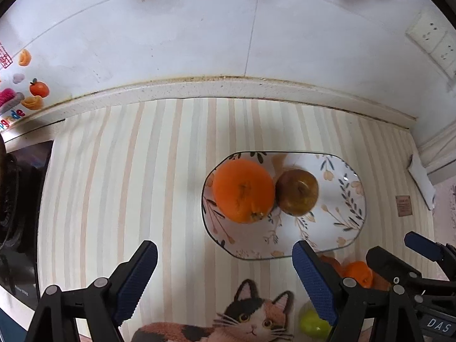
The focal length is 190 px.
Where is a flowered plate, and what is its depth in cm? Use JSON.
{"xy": [332, 227], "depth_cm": 27.7}
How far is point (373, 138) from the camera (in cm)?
34.3
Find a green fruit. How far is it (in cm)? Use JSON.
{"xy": [313, 323], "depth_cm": 20.7}
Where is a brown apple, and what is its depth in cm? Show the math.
Pixel: (297, 192)
Opposite edges: (297, 168), (297, 216)
Apparent span = 216 - 168 = 48 px
Actual span ≈ 6.3 cm
Distance = focal length · actual span / apparent span = 190 · 6.3 / 48 = 24.9 cm
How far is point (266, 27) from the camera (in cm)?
20.3
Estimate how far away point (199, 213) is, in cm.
28.5
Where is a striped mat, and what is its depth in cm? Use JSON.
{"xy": [159, 179], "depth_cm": 29.8}
